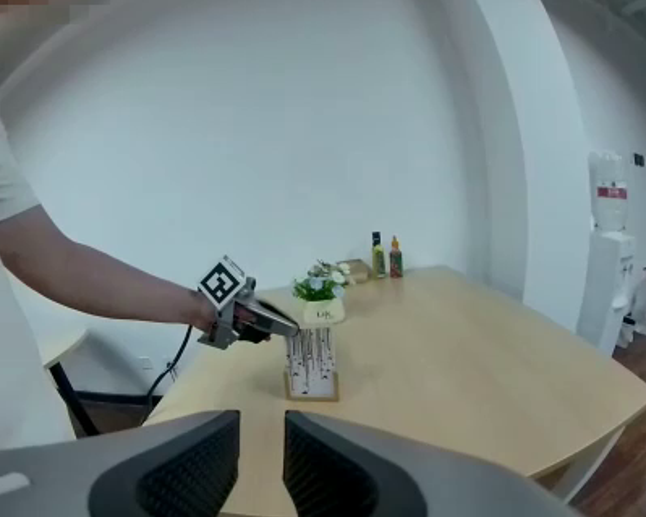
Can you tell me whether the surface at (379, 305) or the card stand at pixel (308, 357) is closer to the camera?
The card stand at pixel (308, 357) is closer to the camera.

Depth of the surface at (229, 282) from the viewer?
It's 0.366 m away.

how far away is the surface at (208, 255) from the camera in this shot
Roughly 1.094 m.

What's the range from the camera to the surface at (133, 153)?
0.963 m or so.

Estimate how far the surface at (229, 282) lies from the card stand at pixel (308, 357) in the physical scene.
It comes to 0.199 m.

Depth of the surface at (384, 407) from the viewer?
The depth is 0.384 m.

